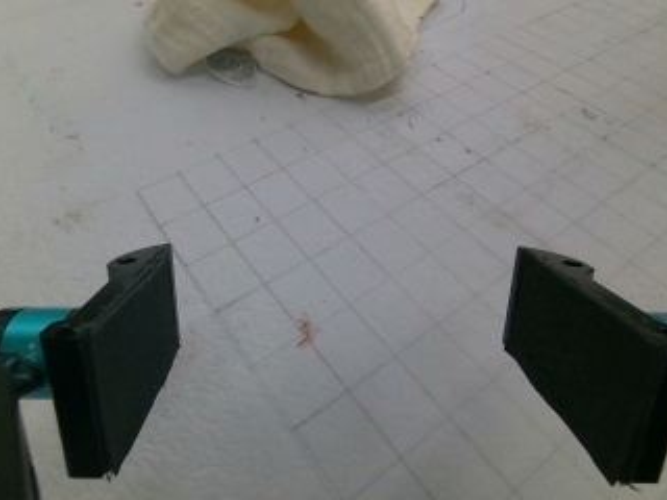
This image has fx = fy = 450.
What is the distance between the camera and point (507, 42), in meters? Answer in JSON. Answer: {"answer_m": 0.282}
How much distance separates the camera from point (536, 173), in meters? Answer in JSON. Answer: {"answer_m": 0.209}
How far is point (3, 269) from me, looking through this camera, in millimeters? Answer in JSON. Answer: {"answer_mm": 158}
